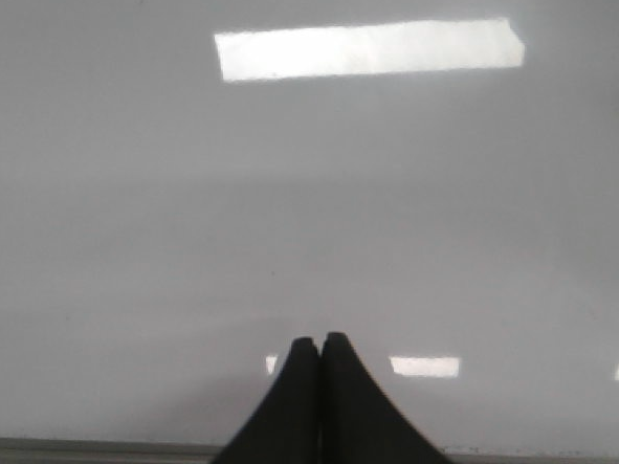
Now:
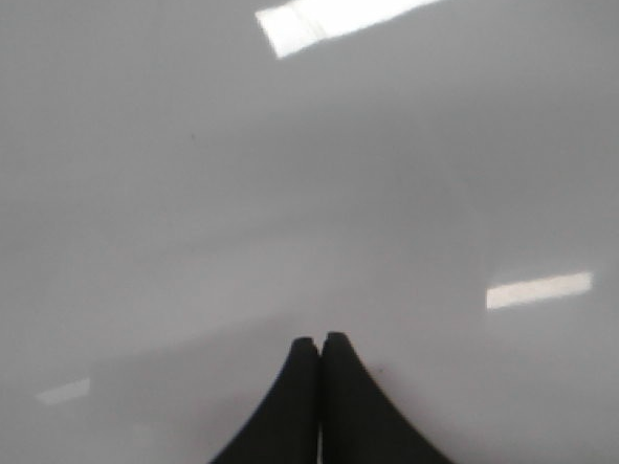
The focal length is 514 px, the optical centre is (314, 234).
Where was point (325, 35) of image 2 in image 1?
out of view
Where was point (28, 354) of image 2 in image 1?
out of view
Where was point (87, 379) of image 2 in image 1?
out of view
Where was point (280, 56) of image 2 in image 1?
out of view
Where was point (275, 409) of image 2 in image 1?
on the gripper
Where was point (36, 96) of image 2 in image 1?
out of view
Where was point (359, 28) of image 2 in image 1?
out of view
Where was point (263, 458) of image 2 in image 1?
on the gripper
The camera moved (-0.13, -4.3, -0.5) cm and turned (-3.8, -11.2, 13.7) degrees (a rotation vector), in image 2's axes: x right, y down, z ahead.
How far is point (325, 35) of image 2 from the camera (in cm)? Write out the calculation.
Match in image 1: out of view, so can't triangulate
Depth by eye ~ 16.4 cm
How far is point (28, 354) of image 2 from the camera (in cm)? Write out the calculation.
Match in image 1: out of view, so can't triangulate
Depth by eye ~ 18.3 cm
